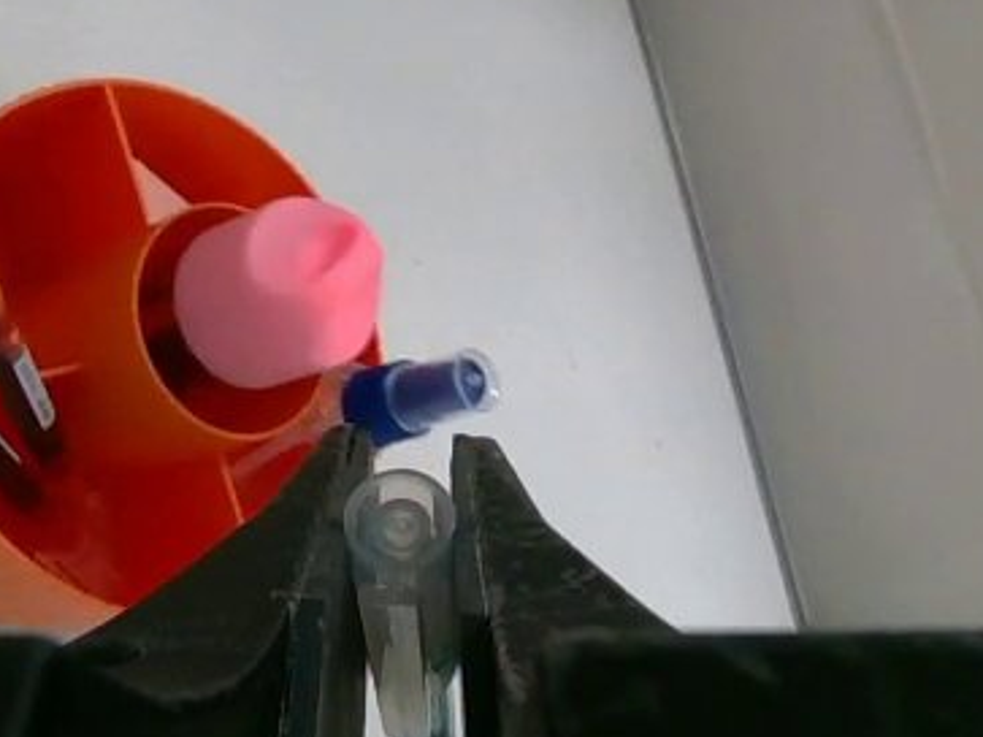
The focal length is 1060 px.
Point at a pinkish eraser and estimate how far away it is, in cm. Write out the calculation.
Location: (280, 283)
Opposite edges: (180, 325), (381, 258)
Apparent size = √((381 − 180)² + (325 − 258)²) = 212 px
True size ≈ 4.9 cm
Distance = focal length × true size / apparent size = 1060 × 4.9 / 212 = 24.5 cm
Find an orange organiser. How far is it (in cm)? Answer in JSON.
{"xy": [63, 185], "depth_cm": 29.9}
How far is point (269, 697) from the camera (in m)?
0.07
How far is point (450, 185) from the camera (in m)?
0.54
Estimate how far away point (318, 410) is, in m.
0.28
